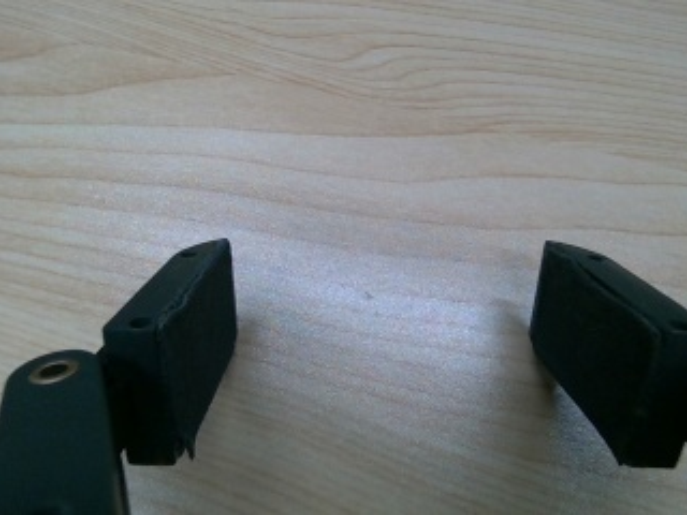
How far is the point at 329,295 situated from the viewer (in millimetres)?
109

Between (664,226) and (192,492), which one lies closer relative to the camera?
(192,492)

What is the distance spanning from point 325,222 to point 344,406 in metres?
0.05

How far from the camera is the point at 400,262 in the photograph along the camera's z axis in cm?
11.3

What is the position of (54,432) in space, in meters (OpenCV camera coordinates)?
(-0.030, 0.018, 0.049)

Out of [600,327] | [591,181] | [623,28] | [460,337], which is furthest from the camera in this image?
[623,28]

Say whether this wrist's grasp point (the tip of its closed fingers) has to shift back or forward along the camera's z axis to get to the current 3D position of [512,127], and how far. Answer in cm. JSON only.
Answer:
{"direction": "forward", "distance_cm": 2.2}

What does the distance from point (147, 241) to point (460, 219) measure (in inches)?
3.11

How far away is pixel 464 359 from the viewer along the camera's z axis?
10.2 centimetres

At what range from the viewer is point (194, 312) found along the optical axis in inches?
2.75

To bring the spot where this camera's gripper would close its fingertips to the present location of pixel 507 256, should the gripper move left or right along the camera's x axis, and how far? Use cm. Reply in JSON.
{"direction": "right", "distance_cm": 3.1}

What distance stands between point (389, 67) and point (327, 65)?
20mm

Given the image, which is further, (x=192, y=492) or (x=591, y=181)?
(x=591, y=181)

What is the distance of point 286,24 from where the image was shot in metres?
0.16

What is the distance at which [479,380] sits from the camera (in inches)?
3.92

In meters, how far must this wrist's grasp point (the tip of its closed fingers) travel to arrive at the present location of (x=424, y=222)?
0.02

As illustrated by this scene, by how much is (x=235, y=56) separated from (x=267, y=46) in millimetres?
11

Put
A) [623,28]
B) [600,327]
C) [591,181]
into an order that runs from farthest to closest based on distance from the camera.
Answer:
[623,28] → [591,181] → [600,327]

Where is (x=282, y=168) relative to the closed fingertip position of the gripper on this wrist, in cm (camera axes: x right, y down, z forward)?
(-2.6, -3.1, 1.5)

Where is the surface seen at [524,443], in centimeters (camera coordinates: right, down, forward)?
(3.7, 3.7, 9.3)

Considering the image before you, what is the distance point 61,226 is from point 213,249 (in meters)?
0.06

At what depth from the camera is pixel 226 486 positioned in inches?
3.55

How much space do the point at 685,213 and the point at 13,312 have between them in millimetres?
167

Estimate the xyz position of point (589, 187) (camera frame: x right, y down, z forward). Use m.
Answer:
(0.066, -0.019, 0.124)

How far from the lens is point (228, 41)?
0.15m

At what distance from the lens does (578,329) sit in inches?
3.07
